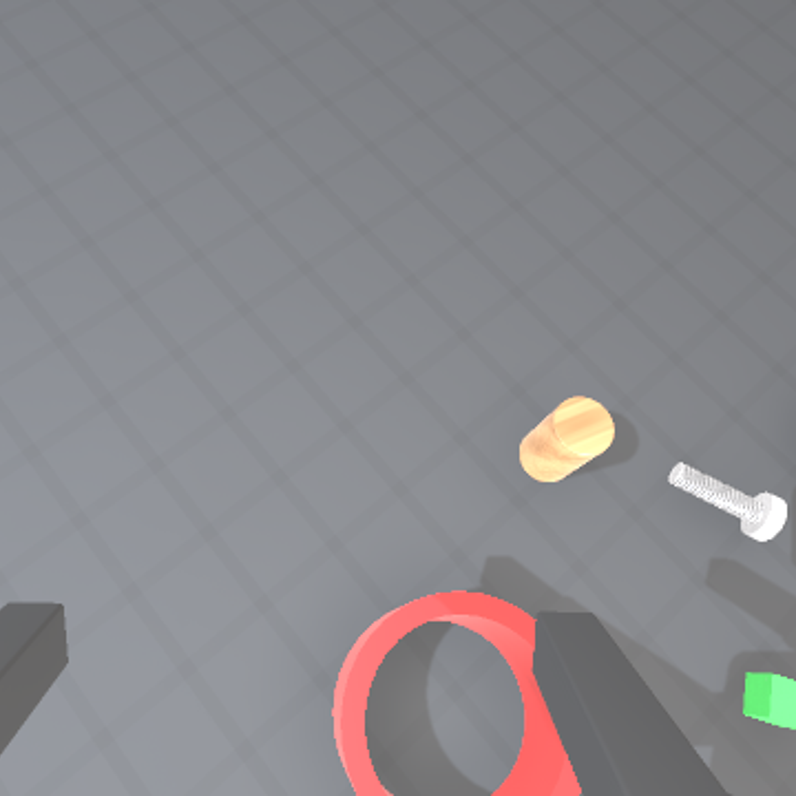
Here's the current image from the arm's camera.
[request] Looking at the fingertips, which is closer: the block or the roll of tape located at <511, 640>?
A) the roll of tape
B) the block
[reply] A
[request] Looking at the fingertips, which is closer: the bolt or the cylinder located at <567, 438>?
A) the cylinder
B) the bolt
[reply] A
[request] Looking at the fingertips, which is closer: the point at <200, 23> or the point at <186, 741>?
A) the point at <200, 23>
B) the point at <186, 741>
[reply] B
